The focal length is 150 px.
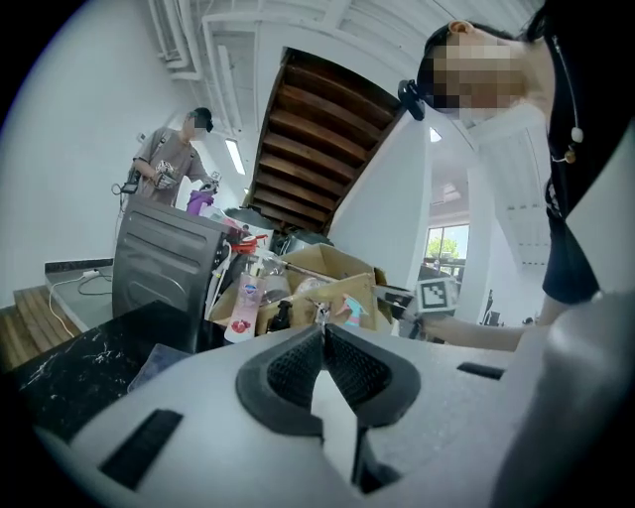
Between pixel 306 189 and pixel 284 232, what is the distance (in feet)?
2.472

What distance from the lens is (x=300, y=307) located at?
42.8 centimetres

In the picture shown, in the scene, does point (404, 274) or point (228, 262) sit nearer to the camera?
point (228, 262)

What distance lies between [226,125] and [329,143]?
1.542m

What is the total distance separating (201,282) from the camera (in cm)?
45.1

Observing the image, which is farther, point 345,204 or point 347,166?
point 345,204

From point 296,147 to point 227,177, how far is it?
2.287m

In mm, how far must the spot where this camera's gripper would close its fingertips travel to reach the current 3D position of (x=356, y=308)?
388

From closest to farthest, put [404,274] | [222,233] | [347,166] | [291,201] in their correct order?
[222,233]
[404,274]
[347,166]
[291,201]

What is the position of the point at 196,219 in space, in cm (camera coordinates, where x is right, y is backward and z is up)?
(-44.3, -44.8, 11.7)

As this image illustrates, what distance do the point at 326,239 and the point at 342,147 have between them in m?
1.031

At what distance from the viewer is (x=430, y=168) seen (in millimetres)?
915

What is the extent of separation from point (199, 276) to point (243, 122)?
2.329 m

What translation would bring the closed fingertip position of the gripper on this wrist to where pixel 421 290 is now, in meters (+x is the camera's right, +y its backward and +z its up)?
(0.202, -0.160, -0.025)

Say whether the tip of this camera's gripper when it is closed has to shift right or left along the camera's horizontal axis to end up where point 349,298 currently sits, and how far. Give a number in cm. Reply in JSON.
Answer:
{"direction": "right", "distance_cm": 8.8}

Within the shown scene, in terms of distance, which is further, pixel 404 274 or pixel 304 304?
pixel 404 274

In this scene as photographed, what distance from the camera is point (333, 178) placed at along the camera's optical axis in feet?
5.962

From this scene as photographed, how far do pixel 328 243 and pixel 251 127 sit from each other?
2.060m

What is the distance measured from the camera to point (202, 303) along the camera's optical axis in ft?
1.468

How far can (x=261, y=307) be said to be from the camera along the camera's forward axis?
1.366 feet

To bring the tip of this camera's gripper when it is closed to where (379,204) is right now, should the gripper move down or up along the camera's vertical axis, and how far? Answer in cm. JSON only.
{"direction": "up", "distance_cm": 51.6}

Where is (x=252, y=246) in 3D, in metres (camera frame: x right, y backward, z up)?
(-0.277, -0.589, 0.023)

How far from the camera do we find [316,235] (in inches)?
60.08

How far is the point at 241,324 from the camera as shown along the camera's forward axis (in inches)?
12.77

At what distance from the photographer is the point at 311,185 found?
190.9 centimetres

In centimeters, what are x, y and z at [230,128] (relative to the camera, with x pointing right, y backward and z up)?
(-127.7, -160.3, 178.7)

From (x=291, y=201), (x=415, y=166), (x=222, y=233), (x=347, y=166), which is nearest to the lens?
(x=222, y=233)
